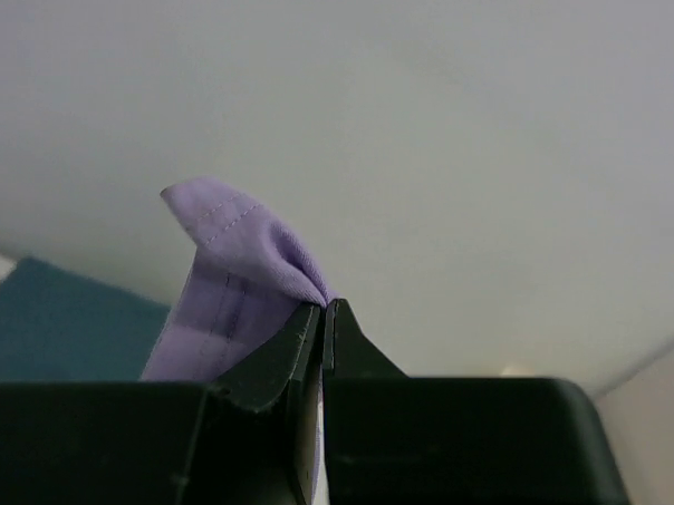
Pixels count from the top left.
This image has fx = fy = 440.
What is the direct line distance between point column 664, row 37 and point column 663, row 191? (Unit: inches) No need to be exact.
About 9 inches apart.

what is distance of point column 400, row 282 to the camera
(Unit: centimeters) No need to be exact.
76 centimeters, roughly.

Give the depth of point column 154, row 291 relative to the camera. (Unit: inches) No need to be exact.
31 inches or so.

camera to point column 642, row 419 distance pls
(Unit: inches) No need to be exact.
The depth is 33 inches.

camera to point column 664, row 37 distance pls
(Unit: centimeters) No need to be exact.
It's about 53 centimeters away.

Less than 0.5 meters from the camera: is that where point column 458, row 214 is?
No.

